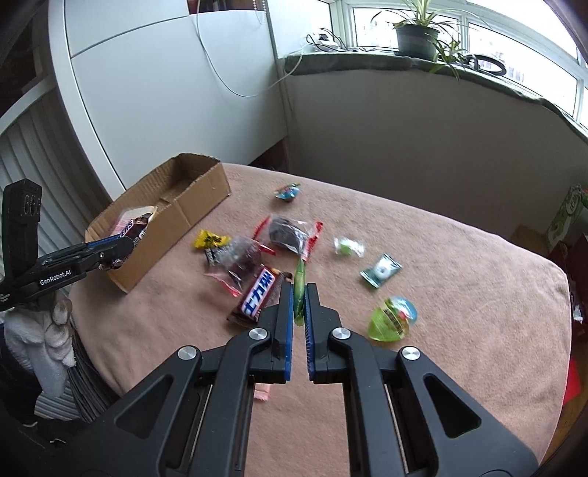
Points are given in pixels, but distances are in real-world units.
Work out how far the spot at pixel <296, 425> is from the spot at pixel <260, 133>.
~77.1 centimeters
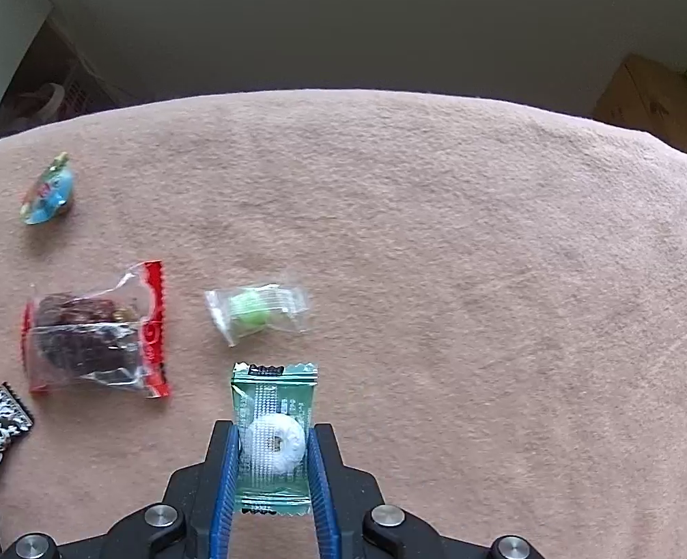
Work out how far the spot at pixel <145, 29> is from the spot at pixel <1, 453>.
~69.8 centimeters
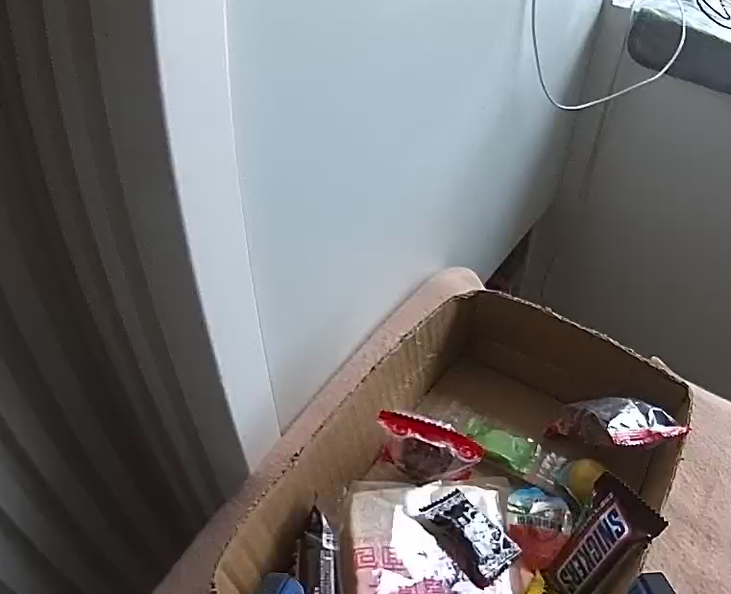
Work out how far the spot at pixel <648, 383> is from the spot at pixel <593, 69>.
~53.3 centimeters
